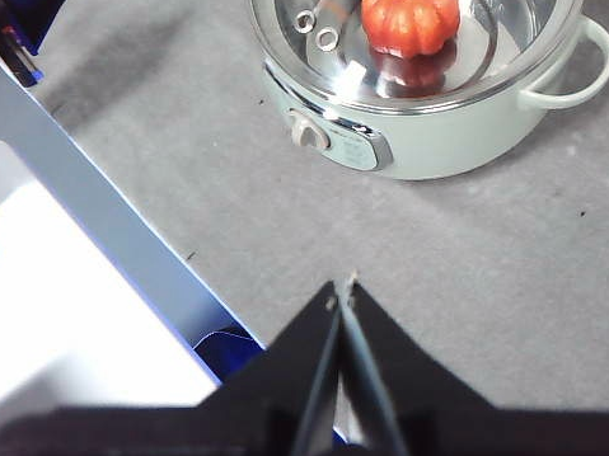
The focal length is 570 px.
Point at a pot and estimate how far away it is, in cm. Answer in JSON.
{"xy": [459, 136], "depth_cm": 40.0}
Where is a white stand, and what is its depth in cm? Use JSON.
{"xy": [27, 301], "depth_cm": 53.6}
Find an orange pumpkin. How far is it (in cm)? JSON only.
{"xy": [412, 12], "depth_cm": 42.1}
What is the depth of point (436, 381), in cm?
8.6
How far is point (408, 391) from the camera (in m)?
0.083
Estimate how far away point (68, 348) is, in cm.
51.5
